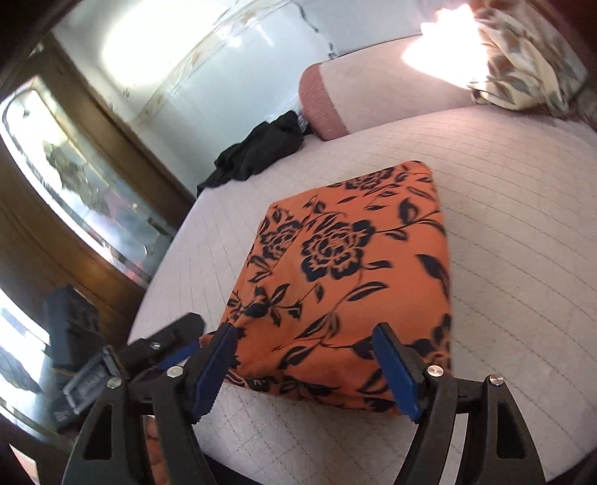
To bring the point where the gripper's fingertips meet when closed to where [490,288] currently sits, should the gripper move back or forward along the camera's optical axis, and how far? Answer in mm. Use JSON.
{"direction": "forward", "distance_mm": 39}

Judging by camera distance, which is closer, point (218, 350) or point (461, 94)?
point (218, 350)

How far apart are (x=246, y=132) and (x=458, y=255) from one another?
102.0 centimetres

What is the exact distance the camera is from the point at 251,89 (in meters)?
0.759

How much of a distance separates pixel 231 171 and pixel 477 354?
0.723m

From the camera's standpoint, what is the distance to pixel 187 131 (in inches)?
37.63

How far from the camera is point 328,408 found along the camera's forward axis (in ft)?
0.609

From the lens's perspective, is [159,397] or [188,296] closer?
[159,397]

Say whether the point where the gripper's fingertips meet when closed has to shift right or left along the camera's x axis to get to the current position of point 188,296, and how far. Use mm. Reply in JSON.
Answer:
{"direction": "left", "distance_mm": 229}

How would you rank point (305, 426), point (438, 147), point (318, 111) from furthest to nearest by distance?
point (318, 111), point (438, 147), point (305, 426)

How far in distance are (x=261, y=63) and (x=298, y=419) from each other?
1.053 m

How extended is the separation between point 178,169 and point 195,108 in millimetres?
383

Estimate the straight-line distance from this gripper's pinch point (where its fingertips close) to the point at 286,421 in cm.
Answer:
15.1

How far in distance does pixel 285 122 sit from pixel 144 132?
34.84 inches

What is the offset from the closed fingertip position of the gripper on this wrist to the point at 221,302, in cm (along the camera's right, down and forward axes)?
(-13.7, 3.7, 22.7)

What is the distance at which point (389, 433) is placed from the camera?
0.145m

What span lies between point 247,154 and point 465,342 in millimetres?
639

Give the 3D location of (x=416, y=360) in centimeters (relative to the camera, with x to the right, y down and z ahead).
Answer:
(4.6, 4.2, 7.9)

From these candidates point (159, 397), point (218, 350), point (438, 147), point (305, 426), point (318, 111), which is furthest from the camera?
point (318, 111)

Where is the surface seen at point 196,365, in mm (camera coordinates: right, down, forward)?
(-41, 41, 75)

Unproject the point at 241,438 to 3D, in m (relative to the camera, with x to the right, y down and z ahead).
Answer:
(-0.072, 0.209, 0.198)

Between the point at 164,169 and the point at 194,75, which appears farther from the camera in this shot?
the point at 164,169

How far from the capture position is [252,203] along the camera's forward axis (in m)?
0.525

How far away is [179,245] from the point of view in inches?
24.19

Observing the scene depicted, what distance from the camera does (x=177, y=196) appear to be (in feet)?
3.604

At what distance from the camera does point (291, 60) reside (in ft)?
2.096

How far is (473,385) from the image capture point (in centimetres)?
6.3
